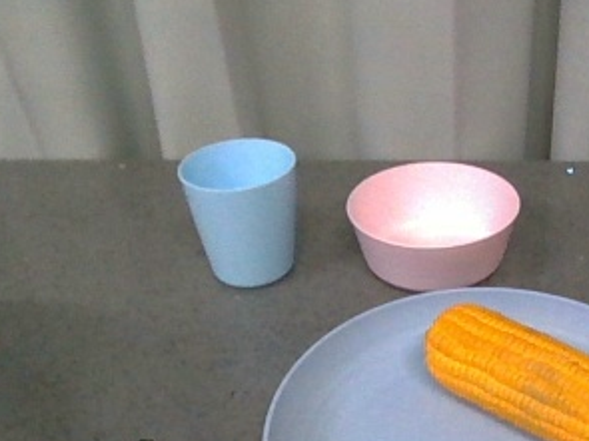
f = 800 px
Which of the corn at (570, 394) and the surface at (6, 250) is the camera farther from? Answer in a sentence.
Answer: The surface at (6, 250) is further.
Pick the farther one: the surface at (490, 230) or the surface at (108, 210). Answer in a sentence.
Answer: The surface at (108, 210) sits farther back.
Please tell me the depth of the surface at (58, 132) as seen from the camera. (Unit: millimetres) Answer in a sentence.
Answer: Its depth is about 780 mm.
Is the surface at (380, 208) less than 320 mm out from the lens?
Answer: no
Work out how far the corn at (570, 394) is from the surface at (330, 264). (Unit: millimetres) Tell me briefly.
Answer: Approximately 248 mm.
